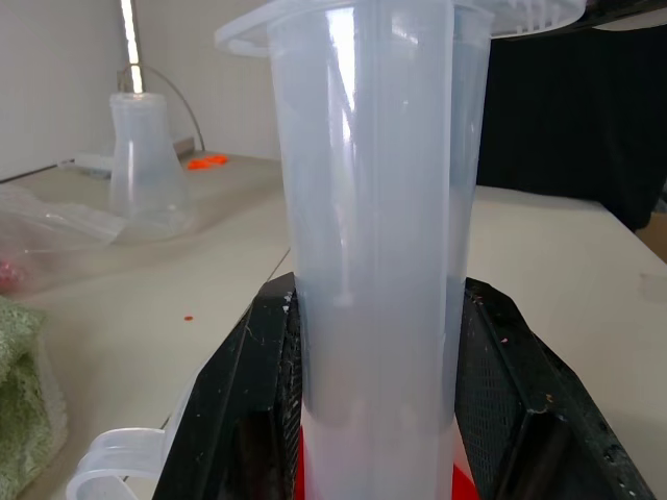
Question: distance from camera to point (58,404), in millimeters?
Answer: approx. 215 mm

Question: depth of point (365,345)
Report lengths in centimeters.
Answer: approx. 7.6 cm

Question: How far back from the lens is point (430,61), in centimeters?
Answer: approx. 6.3 cm

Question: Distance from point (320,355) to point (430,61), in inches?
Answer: approx. 2.2 in

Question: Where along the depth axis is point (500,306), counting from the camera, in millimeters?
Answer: approx. 76 mm

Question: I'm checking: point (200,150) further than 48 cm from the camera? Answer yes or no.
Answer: yes

